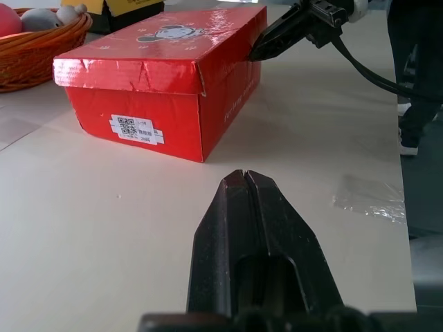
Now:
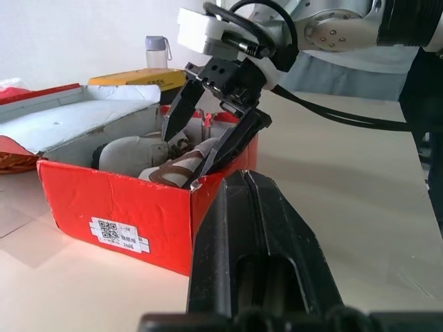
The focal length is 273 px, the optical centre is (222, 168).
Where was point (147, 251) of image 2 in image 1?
[162, 142]
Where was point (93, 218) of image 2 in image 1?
[112, 116]
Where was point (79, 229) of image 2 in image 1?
[100, 128]
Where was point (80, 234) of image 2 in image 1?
[102, 133]
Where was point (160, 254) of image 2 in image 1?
[174, 144]
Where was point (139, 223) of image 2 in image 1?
[154, 116]
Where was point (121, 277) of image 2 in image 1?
[142, 163]
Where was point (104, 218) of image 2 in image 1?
[123, 114]
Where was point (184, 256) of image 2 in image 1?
[194, 143]
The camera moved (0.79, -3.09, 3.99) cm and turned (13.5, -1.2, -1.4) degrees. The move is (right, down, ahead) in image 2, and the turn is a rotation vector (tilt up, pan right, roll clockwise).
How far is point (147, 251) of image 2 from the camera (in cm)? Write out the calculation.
Match in image 1: (162, 142)
Lens distortion: small
Corrected for the turn = (162, 142) rotated by (-13.5, 1.2, 1.4) degrees = (168, 205)
Shift in y = 205 - 251 = -46 px
Pixels from centre = 205 - 168 = 37 px
Depth = (focal length × move down - pixels from centre × move ahead) / shift = (273 × (-3.09) - 37 × 3.99) / (-46) = (-843.57 - 147.63) / (-46) = -991.2 / (-46) = 21.5 cm
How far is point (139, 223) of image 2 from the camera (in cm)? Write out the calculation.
Match in image 1: (154, 116)
Lens distortion: small
Corrected for the turn = (154, 116) rotated by (-13.5, 1.2, 1.4) degrees = (162, 180)
Shift in y = 180 - 223 = -43 px
Pixels from centre = 180 - 168 = 12 px
Depth = (focal length × move down - pixels from centre × move ahead) / shift = (273 × (-3.09) - 12 × 3.99) / (-43) = (-843.57 - 47.88) / (-43) = -891.45 / (-43) = 20.7 cm
